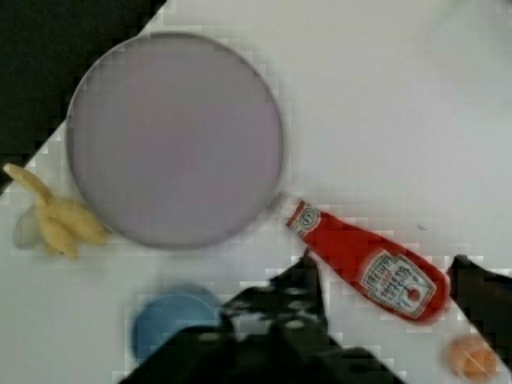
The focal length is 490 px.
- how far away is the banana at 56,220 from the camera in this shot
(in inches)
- Somewhere near 21.1 in.
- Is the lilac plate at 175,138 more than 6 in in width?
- Yes
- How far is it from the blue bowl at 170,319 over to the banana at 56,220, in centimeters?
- I get 16.3 cm.
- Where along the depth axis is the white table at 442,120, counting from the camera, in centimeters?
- 59.0 cm from the camera.
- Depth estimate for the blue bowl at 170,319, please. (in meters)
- Depth: 0.548 m.
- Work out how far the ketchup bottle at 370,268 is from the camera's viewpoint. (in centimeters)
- That's 51.9 cm.
